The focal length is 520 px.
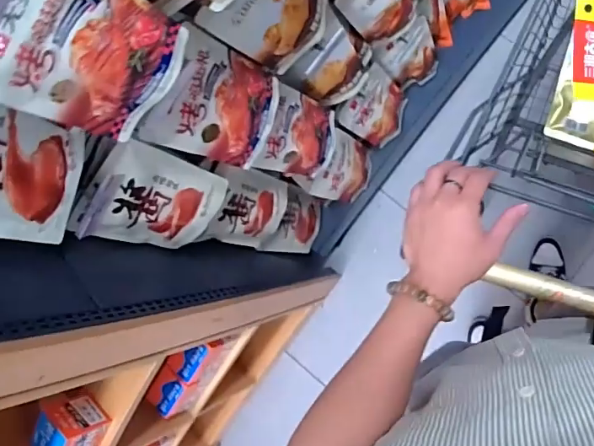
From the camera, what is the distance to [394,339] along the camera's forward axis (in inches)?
19.09

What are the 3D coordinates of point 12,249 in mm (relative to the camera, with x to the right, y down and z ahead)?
(-431, 48, 685)

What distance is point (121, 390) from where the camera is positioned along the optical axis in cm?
84.3

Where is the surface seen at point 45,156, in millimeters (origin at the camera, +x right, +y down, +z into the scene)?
(-324, -71, 596)

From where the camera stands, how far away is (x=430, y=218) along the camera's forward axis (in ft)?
1.66

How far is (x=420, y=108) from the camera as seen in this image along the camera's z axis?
1.38 metres

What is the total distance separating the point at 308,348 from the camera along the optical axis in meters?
1.74

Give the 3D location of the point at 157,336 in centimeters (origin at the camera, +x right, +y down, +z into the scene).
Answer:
(-23.0, 17.8, 79.4)

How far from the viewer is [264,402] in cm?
179.6

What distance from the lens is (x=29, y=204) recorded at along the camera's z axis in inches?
23.51

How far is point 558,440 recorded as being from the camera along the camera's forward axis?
12.27 inches

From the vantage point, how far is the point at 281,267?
1521mm
